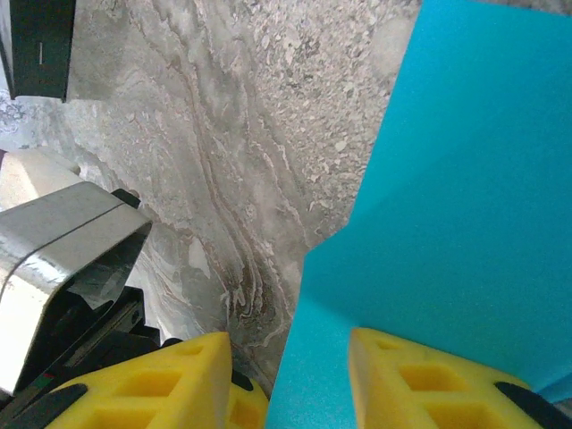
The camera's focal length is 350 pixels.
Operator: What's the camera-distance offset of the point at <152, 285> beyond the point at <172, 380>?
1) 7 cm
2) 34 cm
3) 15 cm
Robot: 3
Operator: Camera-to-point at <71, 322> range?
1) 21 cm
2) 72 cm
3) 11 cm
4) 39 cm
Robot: 3
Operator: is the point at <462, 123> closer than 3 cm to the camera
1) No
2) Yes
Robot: 1
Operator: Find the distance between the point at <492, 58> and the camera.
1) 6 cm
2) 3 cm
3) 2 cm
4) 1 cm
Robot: 1
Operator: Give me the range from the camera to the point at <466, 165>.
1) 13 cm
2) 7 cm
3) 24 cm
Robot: 2
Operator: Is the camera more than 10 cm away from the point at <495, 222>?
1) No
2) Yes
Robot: 1
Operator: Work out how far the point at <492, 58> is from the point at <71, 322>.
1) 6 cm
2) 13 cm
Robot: 2
